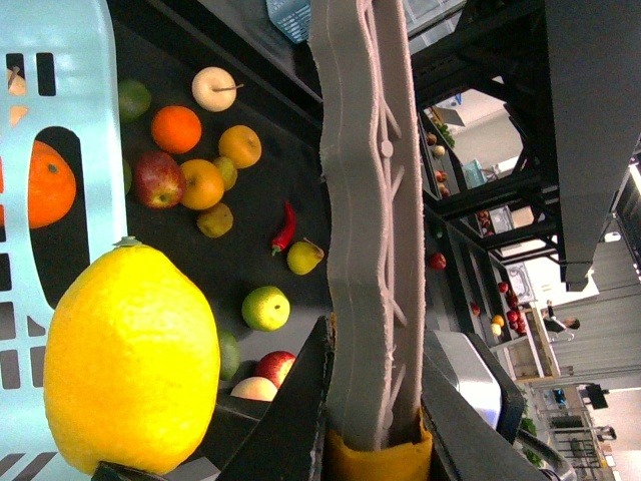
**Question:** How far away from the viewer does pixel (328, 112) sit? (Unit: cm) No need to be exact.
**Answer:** Looks like 7 cm.

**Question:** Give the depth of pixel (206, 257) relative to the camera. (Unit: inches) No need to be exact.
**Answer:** 26 in, roughly.

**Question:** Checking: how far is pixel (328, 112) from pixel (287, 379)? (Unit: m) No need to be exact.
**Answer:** Approximately 0.05 m.

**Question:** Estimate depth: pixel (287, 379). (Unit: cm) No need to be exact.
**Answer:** Roughly 7 cm.

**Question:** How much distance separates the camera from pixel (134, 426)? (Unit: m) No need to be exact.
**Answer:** Maybe 0.13 m.

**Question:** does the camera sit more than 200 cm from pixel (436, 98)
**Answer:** No

